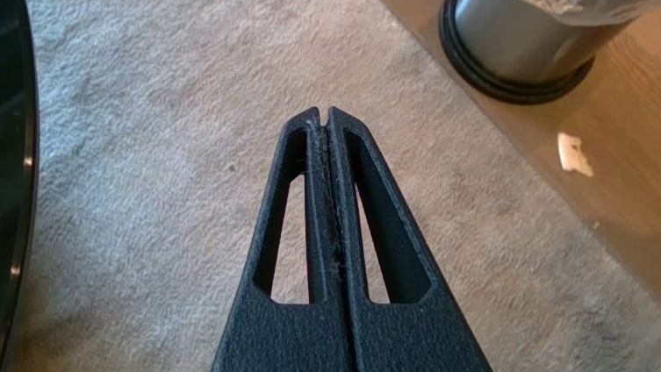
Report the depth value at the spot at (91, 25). Measured from the camera, the spot at (91, 25) is 784 millimeters away.
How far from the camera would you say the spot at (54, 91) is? The spot at (54, 91) sits 751 millimeters from the camera.
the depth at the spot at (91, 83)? Relative to the camera, the spot at (91, 83) sits at a depth of 760 millimeters.
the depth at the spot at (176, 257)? The distance from the camera to the spot at (176, 257) is 713 millimeters.
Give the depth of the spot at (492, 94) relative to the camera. In this image, the depth of the spot at (492, 94) is roughly 828 millimeters.
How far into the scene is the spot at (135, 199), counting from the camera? In camera coordinates, the spot at (135, 199) has a depth of 725 millimeters.
